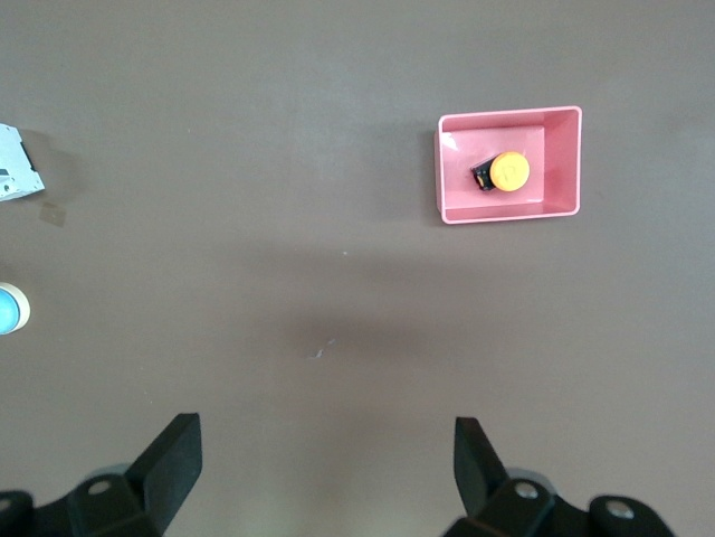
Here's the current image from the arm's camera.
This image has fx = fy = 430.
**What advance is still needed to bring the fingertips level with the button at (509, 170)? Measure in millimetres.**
280 millimetres

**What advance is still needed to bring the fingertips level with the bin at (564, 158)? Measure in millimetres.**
317 millimetres

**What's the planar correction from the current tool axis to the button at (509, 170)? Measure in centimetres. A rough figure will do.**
16 centimetres to the right; 13 centimetres up

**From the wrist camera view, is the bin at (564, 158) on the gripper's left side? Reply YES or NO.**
NO

